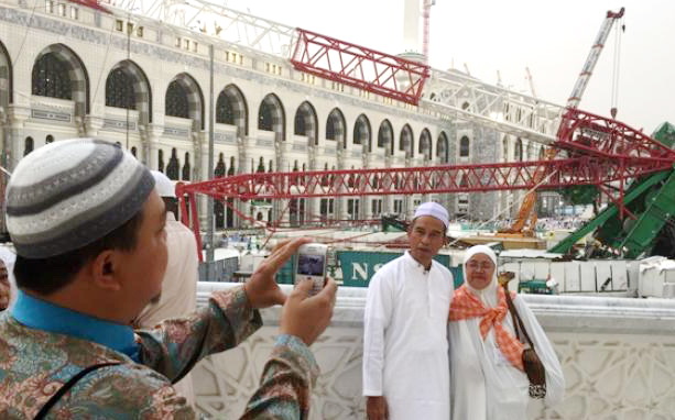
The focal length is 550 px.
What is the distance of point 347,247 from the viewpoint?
12.1 metres

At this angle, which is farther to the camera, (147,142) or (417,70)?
(147,142)

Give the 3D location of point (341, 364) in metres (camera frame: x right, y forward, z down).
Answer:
(0.02, 2.20, 0.62)

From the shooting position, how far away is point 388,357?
6.74ft

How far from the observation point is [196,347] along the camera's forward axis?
3.39 feet

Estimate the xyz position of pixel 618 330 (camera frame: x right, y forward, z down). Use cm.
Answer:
(113, 222, 49)

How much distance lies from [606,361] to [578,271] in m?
6.17

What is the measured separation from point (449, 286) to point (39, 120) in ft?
53.4

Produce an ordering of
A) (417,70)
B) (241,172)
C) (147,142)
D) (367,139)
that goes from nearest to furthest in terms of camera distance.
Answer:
(417,70), (147,142), (241,172), (367,139)

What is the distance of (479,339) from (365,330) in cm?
43

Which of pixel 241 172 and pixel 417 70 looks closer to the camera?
pixel 417 70

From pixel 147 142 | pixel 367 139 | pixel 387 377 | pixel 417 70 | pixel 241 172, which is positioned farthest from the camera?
pixel 367 139

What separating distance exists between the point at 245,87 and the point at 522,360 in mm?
20846

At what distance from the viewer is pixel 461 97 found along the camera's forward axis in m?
15.7

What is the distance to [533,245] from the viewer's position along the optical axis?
13.9m

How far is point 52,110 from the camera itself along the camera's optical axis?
15.9 metres

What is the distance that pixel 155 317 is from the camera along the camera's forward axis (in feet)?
5.28

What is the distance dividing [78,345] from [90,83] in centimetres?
1797

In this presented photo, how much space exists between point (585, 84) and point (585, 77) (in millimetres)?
349

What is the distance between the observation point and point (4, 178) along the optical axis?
11.0m

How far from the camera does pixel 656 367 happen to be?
226cm

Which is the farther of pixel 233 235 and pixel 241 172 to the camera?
pixel 241 172

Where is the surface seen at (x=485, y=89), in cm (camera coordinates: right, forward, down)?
(416, 1553, -340)
